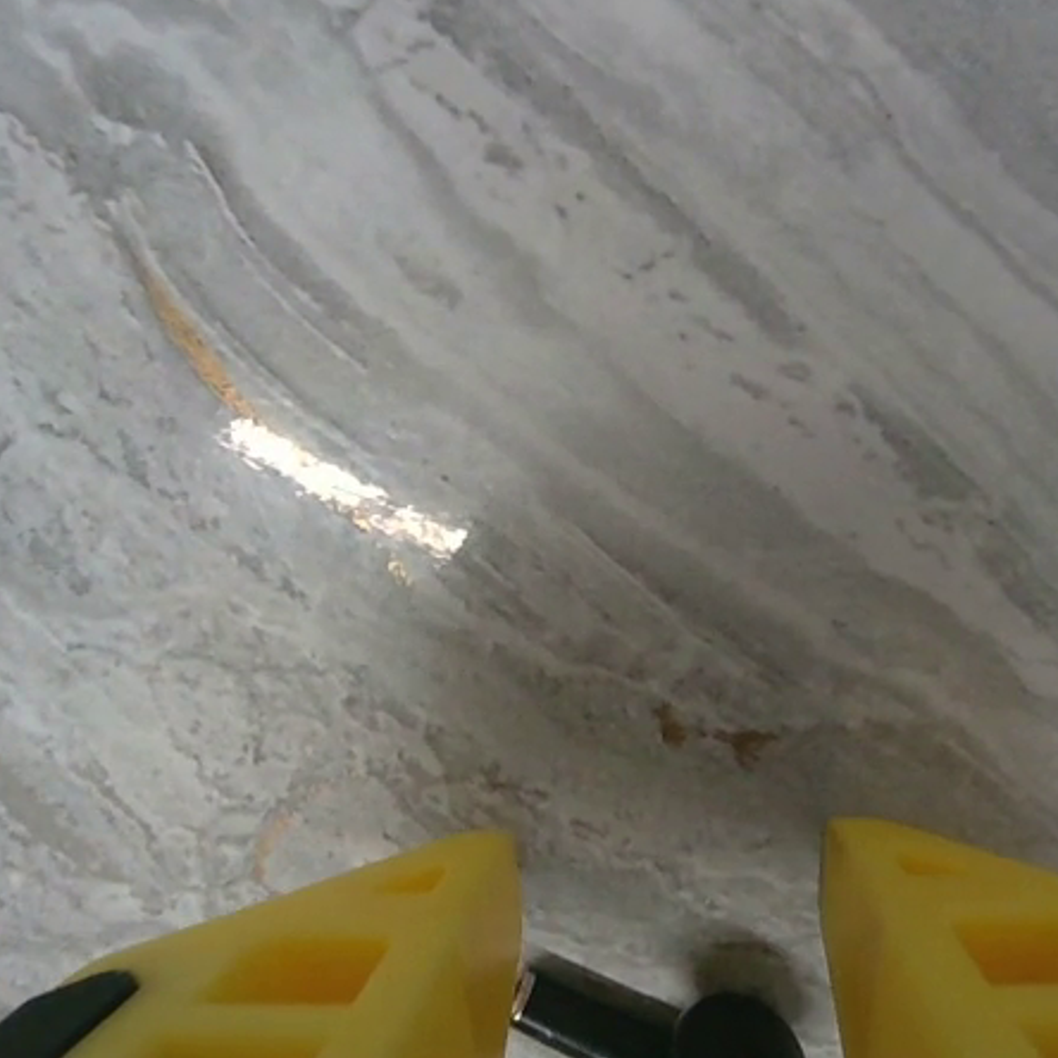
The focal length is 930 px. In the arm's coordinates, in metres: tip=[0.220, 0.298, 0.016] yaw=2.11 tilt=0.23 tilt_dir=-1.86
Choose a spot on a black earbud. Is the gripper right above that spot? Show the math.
Black earbud: at (689, 1040)
Going straight down, the gripper lands at: (672, 852)
Error right in the image ≈ 0.002 m
Error up in the image ≈ -0.018 m
Image right, in the arm's axes = (cos(yaw), sin(yaw)) = (cos(2.11), sin(2.11)) = (-0.513, 0.858)
Image up, in the arm's axes = (-sin(yaw), cos(yaw)) = (-0.858, -0.513)
Move = error right × image right + error up × image up = 0.002 × (-0.513, 0.858) + (-0.018) × (-0.858, -0.513) = (0.014, 0.011) m
New position = tip + move = (0.220, 0.298) + (0.014, 0.011) = (0.234, 0.309) m
Length of the move = √(0.014² + 0.011²) = 0.018 m
Lined up (within 0.02 m)? 0.018 < 0.02, so yes
